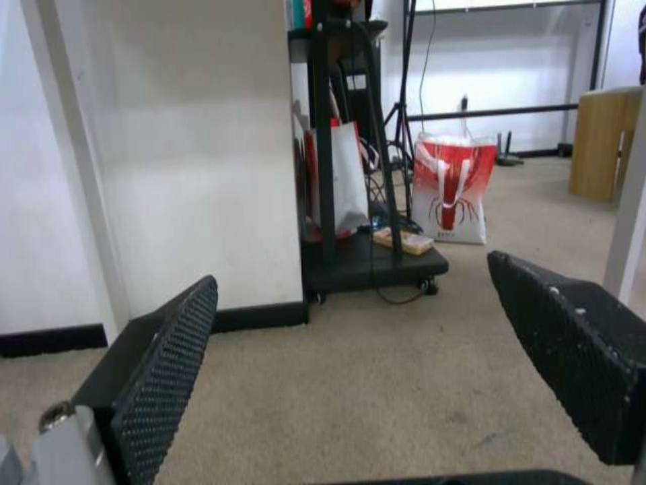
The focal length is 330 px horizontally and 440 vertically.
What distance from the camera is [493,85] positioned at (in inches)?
110.79

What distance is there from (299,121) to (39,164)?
2.188ft

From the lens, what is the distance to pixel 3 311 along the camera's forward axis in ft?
2.631

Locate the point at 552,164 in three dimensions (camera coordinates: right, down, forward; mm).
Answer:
(1846, -528, 2652)

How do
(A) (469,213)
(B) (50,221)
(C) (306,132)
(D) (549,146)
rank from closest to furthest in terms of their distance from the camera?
(B) (50,221), (C) (306,132), (A) (469,213), (D) (549,146)

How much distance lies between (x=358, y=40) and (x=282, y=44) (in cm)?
24.9

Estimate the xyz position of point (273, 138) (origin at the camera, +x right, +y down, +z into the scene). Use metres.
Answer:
(-0.120, -0.196, 0.763)

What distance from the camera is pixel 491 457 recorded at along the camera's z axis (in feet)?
1.669

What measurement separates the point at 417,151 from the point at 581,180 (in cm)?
113.5

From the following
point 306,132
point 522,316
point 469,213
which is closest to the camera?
point 522,316

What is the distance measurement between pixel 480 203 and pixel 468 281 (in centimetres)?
31.8

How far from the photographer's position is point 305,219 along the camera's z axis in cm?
113.0

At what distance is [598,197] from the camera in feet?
5.577

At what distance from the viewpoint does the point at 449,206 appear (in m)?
1.256

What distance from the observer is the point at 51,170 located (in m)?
0.731

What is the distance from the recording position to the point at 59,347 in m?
0.838

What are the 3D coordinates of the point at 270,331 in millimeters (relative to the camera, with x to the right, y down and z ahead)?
(-144, 160, 863)

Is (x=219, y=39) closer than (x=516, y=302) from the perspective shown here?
No

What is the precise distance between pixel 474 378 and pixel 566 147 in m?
3.033

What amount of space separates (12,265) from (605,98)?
2.385 m

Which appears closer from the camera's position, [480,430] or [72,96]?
[480,430]

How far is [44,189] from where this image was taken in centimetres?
74.0
